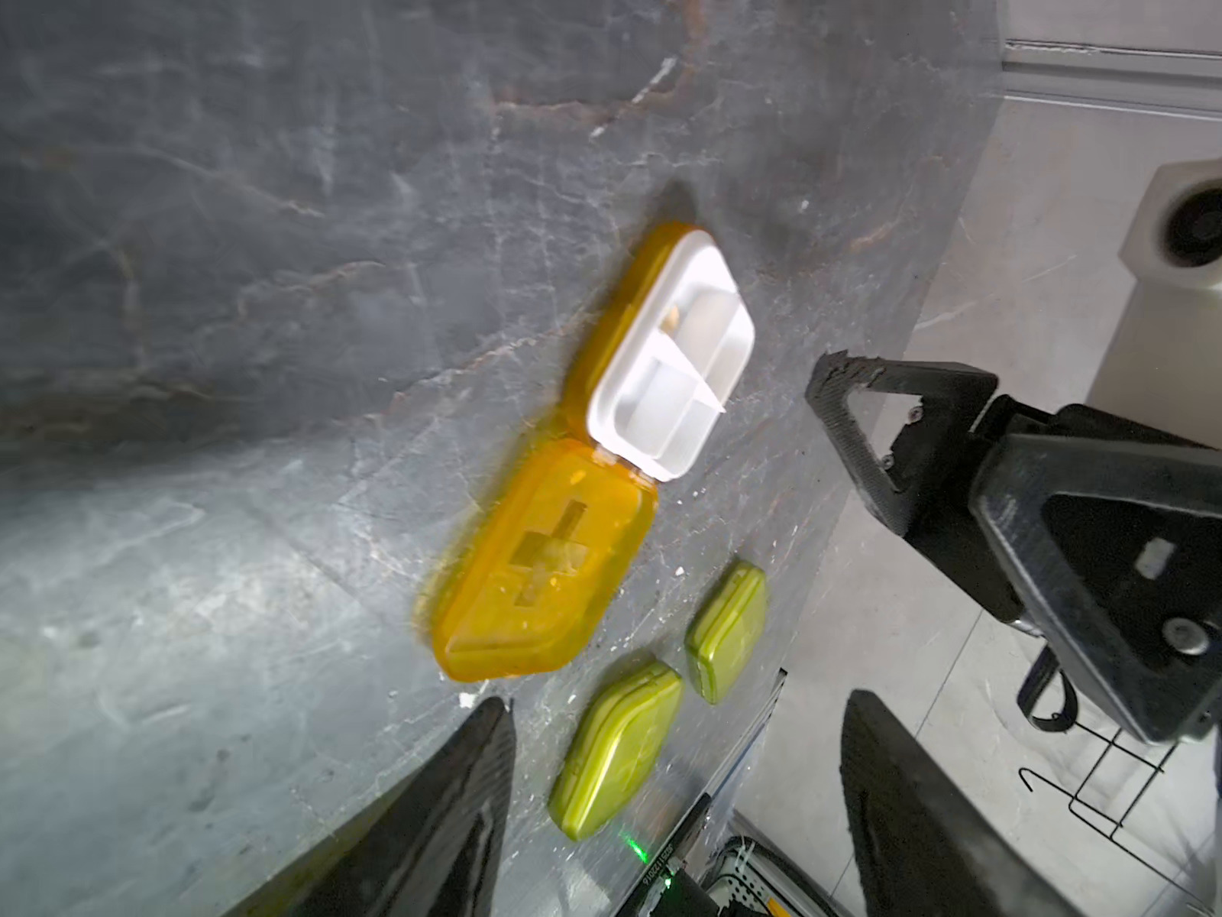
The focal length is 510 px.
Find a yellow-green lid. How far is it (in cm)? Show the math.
Pixel: (722, 638)
Edges: (696, 681), (764, 573)
Span in the image = sqrt((764 - 696)^2 + (681 - 573)^2) = 128 px
Real span: about 7.8 cm
Depth = focal length * real span / span in the image = 510 * 7.8 / 128 = 31.1 cm
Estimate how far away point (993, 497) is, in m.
0.103
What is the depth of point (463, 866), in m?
0.079
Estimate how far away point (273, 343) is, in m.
0.085
